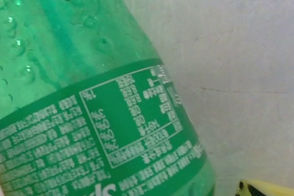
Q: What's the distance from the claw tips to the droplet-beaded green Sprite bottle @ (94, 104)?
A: About 5.1cm from the droplet-beaded green Sprite bottle @ (94, 104).
